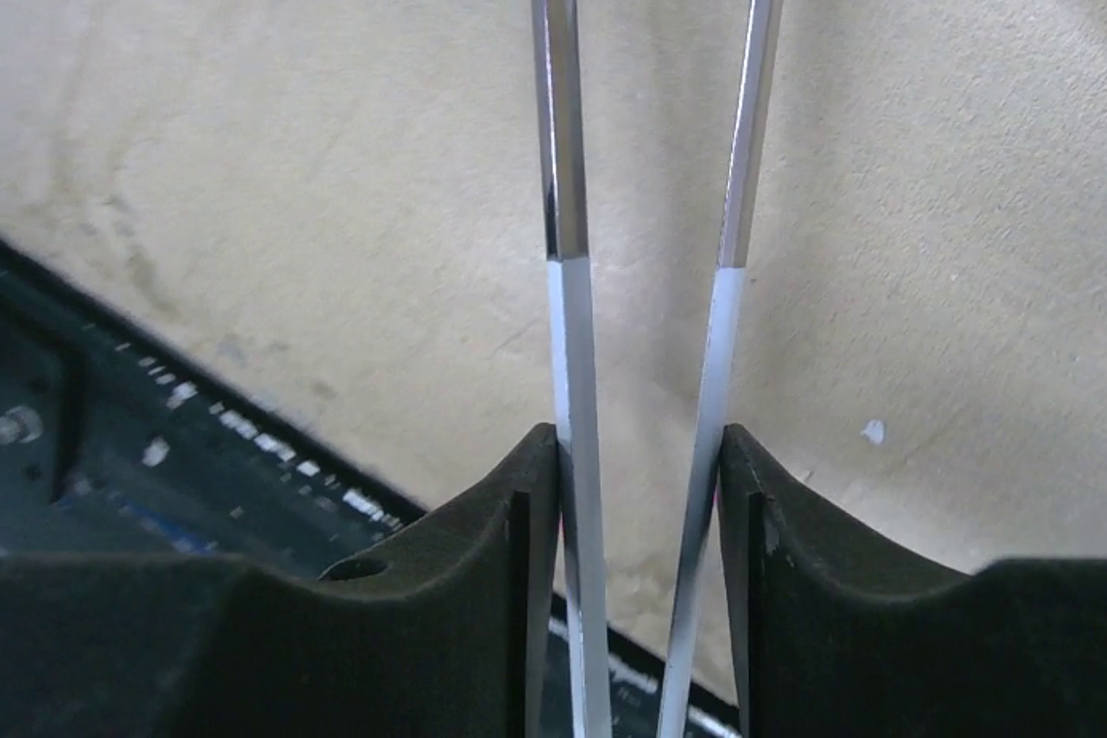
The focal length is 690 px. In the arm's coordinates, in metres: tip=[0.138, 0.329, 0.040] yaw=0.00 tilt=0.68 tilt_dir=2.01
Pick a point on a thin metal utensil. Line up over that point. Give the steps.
Thin metal utensil: pixel (698, 510)
Going straight down, the gripper lands at: (681, 394)
Offset right in the image: about 0.012 m
Offset up in the image: about -0.018 m
Image right, in the arm's axes = (cos(yaw), sin(yaw)) = (cos(0.00), sin(0.00)) = (1.000, 0.000)
Image up, in the arm's axes = (-sin(yaw), cos(yaw)) = (0.000, 1.000)
Move = offset right * image right + offset up * image up = 0.012 * (1.000, 0.000) + (-0.018) * (0.000, 1.000) = (0.012, -0.018) m
Goal = tip + move = (0.138, 0.329) + (0.012, -0.018) = (0.150, 0.311) m
Length of the move = sqrt(0.012^2 + (-0.018)^2) = 0.022 m
Already lined up (within 0.02 m)? 0.022 >= 0.02, so no
